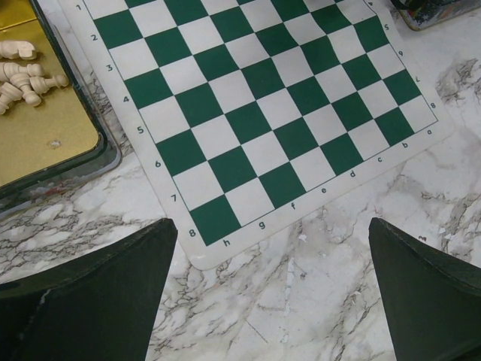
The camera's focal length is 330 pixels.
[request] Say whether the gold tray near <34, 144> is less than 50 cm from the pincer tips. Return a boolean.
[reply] True
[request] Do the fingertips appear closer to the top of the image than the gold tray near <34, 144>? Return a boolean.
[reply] False
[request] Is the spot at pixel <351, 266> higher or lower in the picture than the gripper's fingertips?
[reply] Lower
